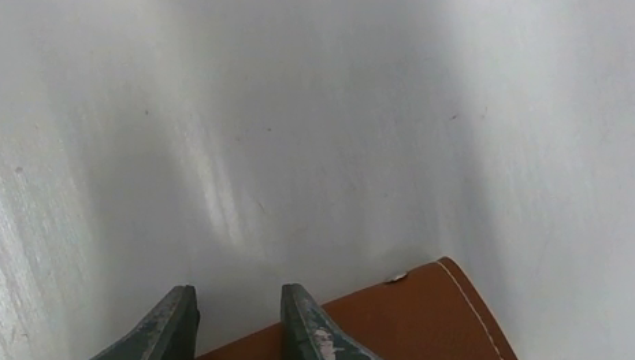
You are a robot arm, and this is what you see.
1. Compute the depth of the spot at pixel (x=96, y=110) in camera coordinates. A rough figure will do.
134 mm
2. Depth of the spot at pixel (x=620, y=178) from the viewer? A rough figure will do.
186 mm
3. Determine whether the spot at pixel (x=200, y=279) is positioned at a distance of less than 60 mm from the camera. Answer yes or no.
No
